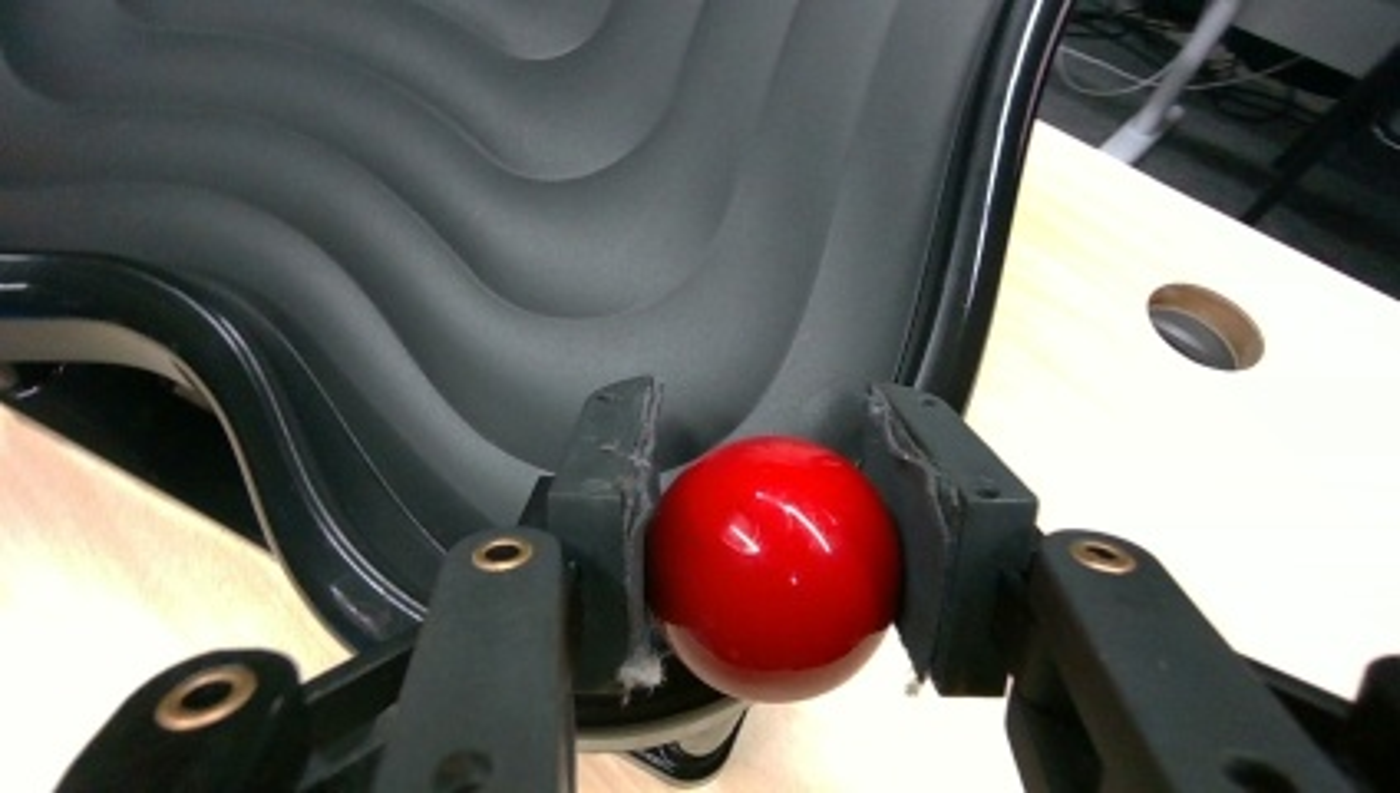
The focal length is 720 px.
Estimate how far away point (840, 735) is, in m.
0.207
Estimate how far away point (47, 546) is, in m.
0.219
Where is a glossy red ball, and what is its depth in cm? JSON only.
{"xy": [770, 563], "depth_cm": 8.2}
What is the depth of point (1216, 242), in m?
0.347
